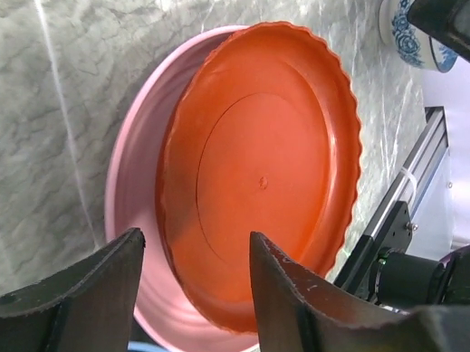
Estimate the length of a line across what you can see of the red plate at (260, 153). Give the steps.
Real size ≈ 16.4 cm
Edge pixels: (222, 327), (294, 26)
Apparent size = √((294 - 222)² + (327 - 26)²) = 309 px
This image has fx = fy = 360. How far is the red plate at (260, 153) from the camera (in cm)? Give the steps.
Depth = focal length · real size / apparent size = 360 · 16.4 / 309 = 19.1 cm
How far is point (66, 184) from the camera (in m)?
0.167
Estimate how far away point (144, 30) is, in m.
0.185
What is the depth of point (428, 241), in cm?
55.9
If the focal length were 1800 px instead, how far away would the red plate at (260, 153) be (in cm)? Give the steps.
Depth = focal length · real size / apparent size = 1800 · 16.4 / 309 = 95.5 cm
